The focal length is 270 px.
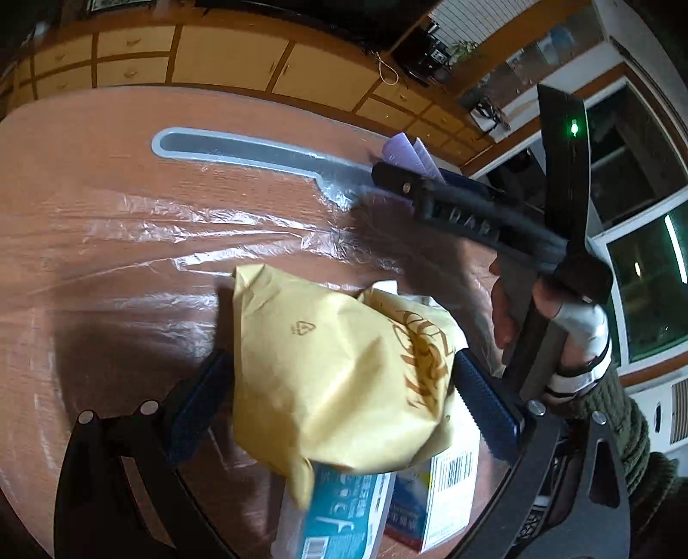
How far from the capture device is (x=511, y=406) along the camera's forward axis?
0.204ft

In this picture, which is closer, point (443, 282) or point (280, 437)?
point (280, 437)

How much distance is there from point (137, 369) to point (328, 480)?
98 mm

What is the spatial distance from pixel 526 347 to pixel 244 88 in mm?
1588

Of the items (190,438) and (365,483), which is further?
(365,483)

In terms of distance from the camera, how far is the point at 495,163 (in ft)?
6.893

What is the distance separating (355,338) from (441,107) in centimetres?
201.7

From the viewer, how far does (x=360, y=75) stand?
3.853 feet

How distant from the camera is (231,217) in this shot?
13.4cm

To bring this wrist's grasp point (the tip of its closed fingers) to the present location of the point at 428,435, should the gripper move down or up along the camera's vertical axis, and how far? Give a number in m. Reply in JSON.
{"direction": "down", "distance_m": 0.020}

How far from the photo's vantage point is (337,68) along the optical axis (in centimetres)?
109.3

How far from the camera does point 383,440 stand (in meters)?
0.069

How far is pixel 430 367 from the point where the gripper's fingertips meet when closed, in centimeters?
5.3

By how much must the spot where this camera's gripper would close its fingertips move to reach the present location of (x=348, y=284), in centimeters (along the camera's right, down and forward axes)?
(0.4, -3.3, 3.0)

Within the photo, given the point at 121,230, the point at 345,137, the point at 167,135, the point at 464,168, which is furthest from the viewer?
the point at 464,168

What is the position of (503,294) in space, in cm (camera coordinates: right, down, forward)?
(11.0, 0.9, 15.5)

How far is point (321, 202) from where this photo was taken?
0.557 feet

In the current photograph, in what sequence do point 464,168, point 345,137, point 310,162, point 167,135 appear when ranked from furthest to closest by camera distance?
1. point 464,168
2. point 345,137
3. point 310,162
4. point 167,135

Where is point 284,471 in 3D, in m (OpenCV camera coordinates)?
(-0.017, 0.055, 0.061)

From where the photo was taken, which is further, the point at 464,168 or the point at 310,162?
the point at 464,168

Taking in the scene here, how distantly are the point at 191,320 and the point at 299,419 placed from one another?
0.076 m

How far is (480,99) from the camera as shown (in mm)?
1662

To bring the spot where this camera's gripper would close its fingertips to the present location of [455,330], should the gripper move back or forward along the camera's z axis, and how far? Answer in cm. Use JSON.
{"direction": "back", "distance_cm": 3.1}

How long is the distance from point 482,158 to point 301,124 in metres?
2.625

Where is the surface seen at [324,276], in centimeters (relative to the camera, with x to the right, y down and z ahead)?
(-1.0, -0.3, 15.4)

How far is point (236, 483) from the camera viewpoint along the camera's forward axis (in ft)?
0.297

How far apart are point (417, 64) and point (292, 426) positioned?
1902 millimetres
